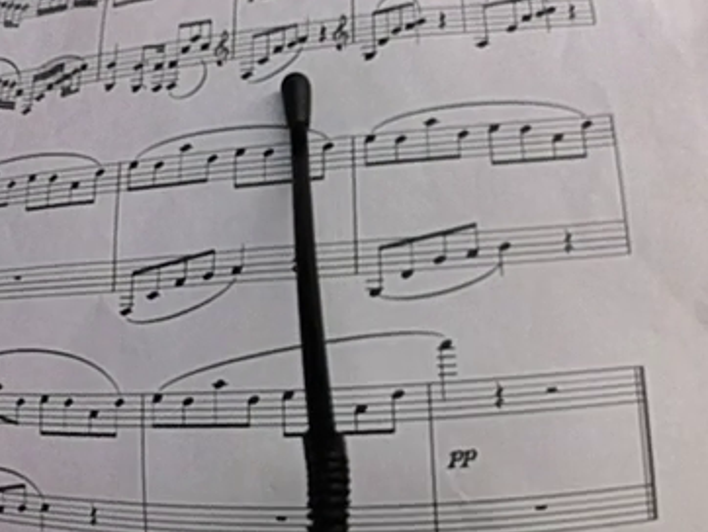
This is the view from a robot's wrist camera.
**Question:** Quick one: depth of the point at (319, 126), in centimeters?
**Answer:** Roughly 13cm from the viewpoint.

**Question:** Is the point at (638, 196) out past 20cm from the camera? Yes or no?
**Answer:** No.

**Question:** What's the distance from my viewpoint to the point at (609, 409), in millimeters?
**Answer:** Its depth is about 110mm.

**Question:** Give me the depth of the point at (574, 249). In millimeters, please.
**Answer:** Estimated at 118mm.

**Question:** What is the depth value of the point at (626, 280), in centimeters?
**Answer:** I'd estimate 12cm.

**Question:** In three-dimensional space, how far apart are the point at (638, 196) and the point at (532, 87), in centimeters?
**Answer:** Approximately 3cm.

